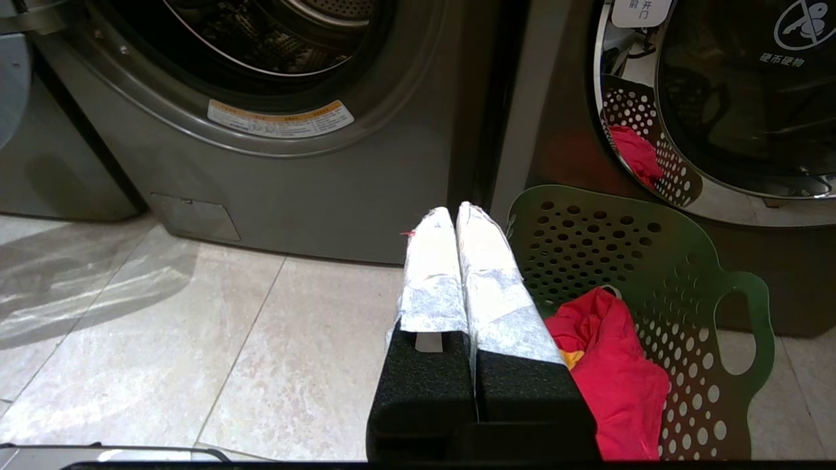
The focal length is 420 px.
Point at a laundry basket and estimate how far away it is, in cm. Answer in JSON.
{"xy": [685, 261], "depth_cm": 62.5}
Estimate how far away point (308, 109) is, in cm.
68.8
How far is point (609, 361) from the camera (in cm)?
60.3
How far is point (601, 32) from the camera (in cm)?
46.5
